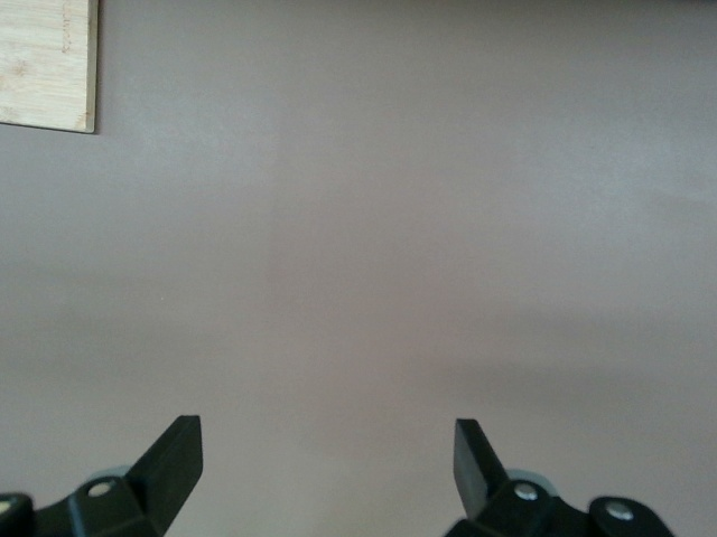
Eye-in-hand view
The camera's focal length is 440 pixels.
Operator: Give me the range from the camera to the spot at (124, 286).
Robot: 57.2cm
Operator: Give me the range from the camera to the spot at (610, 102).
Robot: 51.4cm
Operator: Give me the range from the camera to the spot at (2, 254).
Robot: 57.2cm
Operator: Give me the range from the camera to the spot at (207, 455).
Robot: 60.5cm
